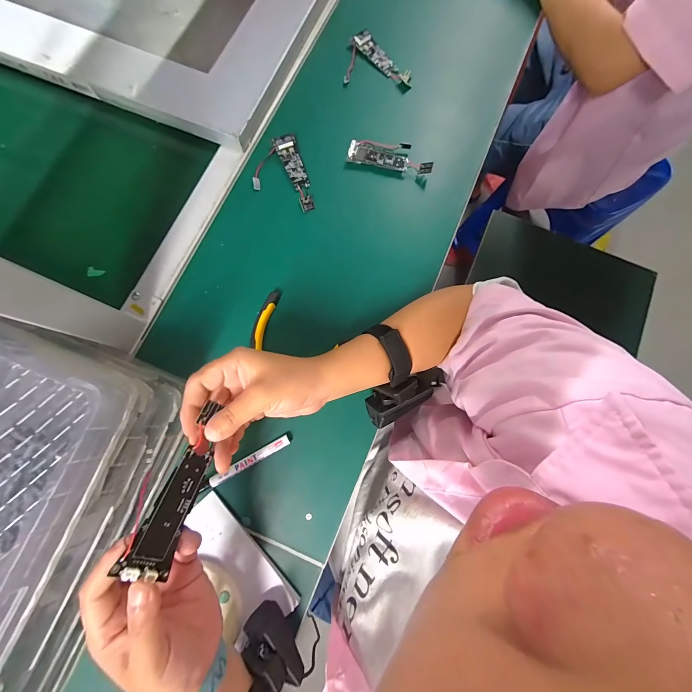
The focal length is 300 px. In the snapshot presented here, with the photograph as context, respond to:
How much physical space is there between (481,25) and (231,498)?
29.96 inches

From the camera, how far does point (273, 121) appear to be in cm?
41.7

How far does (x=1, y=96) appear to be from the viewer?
1.633 ft

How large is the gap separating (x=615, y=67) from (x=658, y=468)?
599mm

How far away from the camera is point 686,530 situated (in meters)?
0.115

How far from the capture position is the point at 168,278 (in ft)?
1.232

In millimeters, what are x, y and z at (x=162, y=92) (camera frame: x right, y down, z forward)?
(-245, -337, 400)

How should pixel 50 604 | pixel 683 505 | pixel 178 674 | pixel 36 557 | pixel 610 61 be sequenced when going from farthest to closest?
pixel 610 61
pixel 50 604
pixel 36 557
pixel 178 674
pixel 683 505

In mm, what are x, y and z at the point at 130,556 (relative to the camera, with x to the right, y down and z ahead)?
(-135, 132, 188)

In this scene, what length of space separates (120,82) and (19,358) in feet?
1.342

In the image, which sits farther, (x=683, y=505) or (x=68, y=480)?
(x=68, y=480)

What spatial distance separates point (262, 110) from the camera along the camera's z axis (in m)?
0.405

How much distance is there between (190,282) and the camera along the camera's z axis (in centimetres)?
37.5

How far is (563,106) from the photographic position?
609 mm

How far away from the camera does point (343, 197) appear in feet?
1.383

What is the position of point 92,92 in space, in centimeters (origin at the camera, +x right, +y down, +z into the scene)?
(-35.2, -35.1, 41.7)

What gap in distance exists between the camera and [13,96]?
507 millimetres

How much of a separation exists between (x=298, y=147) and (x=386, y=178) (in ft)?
0.419

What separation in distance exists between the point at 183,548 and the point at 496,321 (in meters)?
0.306

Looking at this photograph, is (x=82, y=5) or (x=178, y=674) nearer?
(x=178, y=674)

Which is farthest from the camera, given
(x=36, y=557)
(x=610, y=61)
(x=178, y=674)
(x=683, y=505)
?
(x=610, y=61)

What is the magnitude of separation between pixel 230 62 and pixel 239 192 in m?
0.188

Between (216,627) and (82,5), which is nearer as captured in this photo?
(216,627)
